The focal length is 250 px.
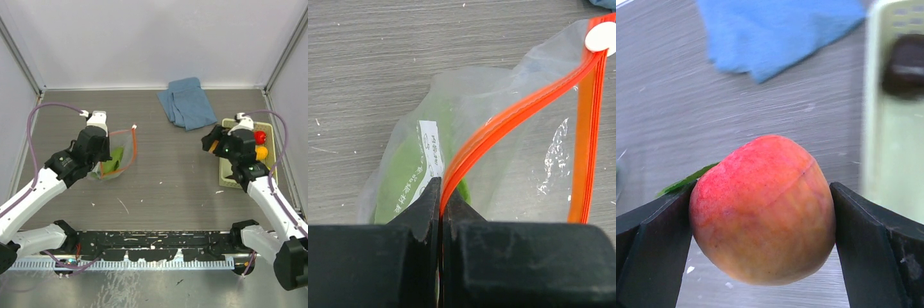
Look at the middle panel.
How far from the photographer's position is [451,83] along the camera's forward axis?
358 millimetres

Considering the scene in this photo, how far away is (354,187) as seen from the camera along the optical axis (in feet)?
1.082

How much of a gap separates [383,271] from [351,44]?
0.388 metres

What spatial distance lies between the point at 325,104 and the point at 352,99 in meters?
0.038

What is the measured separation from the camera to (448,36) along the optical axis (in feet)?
1.198

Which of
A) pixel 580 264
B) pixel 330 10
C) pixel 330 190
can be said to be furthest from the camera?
pixel 330 10

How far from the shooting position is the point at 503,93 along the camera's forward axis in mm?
352

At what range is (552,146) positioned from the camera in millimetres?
372

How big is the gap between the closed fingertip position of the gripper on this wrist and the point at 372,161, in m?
0.217

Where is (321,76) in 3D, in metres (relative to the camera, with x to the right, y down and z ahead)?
(-0.196, -0.108, 0.337)

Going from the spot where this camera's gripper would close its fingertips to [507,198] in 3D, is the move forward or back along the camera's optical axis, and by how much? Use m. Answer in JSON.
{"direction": "forward", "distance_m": 0.209}

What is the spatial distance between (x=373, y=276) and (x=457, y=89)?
34.5 centimetres

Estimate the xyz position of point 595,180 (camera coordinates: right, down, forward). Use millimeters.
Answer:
(192, 37, 373)

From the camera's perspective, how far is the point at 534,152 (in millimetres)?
367

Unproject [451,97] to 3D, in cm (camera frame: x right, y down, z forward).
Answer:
(-1.4, -7.9, 35.4)

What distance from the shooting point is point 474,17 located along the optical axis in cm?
37.3

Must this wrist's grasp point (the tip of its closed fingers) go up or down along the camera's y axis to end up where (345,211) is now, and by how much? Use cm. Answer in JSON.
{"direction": "down", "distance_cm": 6.0}

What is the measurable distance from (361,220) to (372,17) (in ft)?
0.944

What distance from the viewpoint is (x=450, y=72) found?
1.183 feet

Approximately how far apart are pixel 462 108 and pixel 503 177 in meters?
0.112

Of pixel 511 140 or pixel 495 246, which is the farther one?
pixel 511 140

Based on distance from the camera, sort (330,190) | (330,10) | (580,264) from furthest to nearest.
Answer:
(330,10), (330,190), (580,264)

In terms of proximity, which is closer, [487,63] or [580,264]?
[580,264]

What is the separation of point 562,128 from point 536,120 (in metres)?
0.041

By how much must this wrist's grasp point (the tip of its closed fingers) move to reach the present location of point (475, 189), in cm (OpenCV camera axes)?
(3.1, 3.2, 20.3)

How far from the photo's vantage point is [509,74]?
0.369m
